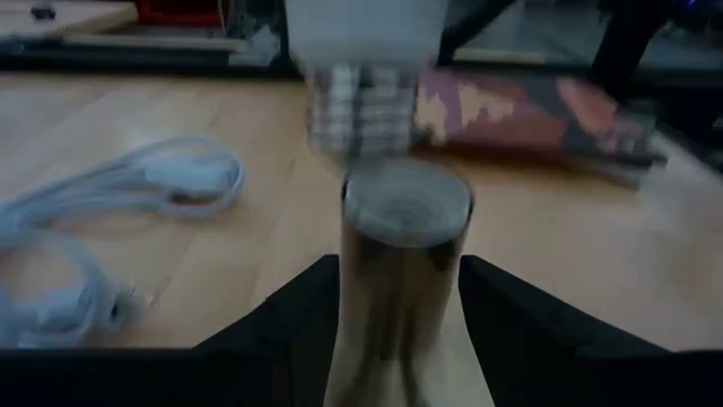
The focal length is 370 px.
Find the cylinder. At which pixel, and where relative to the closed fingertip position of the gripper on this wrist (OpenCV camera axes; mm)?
(407,242), offset (1, -10, -15)

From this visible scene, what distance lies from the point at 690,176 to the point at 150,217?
0.396 m

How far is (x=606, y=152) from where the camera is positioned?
26.8cm

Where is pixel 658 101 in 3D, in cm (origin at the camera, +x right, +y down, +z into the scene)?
(34.8, -12.5, 42.9)

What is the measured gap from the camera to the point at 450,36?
0.393 m

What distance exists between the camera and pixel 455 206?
0.333 ft

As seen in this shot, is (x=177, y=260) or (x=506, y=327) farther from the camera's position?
(x=177, y=260)

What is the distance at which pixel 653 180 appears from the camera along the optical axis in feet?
0.922

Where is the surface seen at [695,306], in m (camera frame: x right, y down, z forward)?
(0.167, 0.050, 0.182)

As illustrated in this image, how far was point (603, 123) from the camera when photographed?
30.4 cm

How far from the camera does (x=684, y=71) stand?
1.488 feet

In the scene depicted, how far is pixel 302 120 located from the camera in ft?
1.133

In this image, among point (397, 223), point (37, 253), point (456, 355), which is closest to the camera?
point (397, 223)

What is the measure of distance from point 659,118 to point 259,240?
467 millimetres

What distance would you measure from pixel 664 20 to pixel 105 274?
1.749 ft

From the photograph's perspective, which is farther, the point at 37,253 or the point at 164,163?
the point at 164,163

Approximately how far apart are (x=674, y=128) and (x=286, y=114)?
46.6 centimetres

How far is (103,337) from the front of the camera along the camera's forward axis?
156mm
